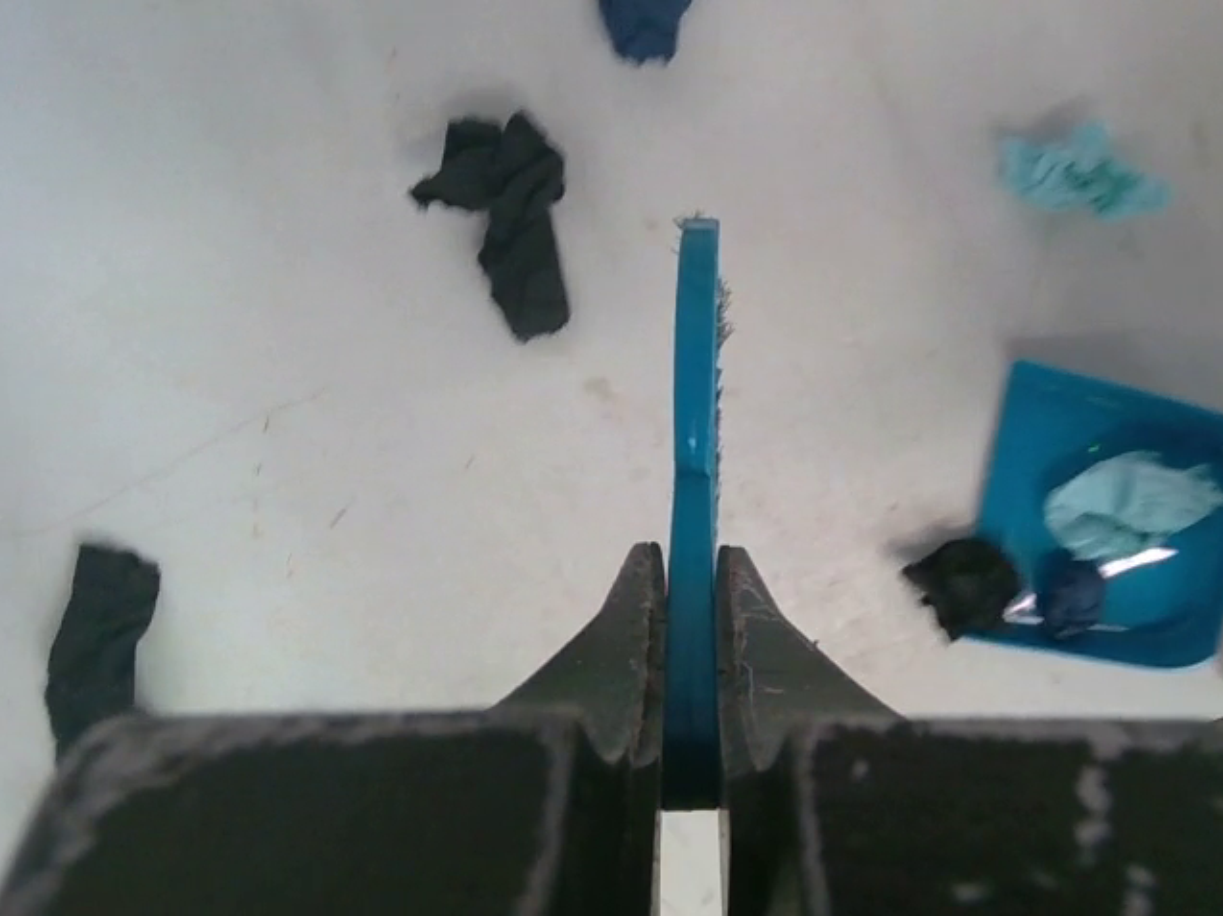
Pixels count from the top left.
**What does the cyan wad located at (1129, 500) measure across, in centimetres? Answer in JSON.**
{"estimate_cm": 4.7}

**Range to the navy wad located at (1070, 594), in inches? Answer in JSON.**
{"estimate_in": 14.6}

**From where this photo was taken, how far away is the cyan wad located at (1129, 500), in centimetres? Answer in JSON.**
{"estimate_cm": 35.9}

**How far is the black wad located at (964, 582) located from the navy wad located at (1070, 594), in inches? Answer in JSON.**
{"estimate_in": 1.9}

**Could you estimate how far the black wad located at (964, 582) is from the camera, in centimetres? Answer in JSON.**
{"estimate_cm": 36.6}

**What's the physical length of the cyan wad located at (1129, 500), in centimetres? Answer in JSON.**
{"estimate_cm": 6.8}

